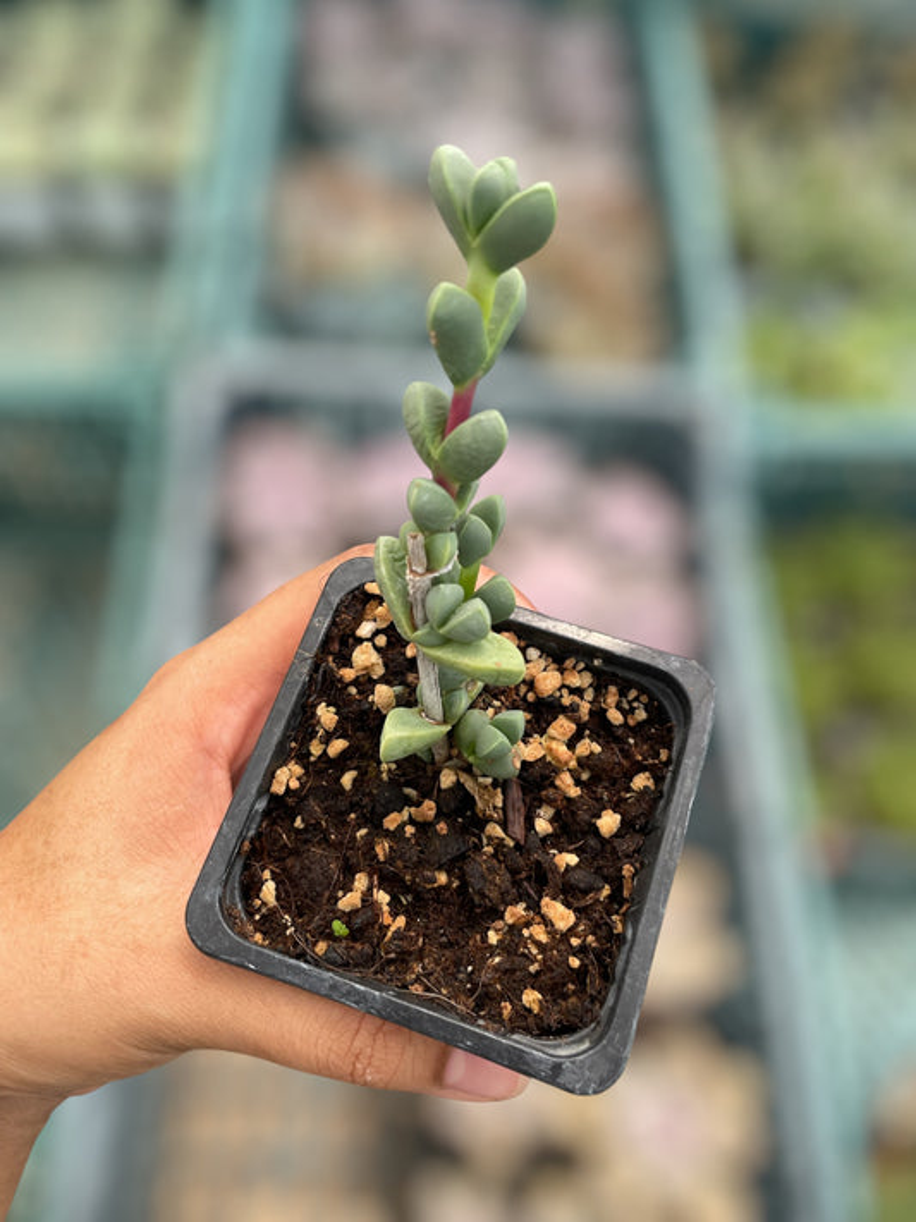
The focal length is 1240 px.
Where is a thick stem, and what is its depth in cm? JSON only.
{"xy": [420, 621], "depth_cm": 21.1}
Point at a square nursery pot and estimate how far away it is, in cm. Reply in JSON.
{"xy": [471, 849], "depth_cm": 24.1}
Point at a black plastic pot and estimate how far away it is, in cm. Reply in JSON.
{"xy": [409, 1009], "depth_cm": 21.7}
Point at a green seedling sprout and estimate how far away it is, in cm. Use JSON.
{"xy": [458, 470], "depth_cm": 19.2}
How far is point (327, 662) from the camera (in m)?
0.253
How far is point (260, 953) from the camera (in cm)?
22.1
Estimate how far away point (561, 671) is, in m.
0.259
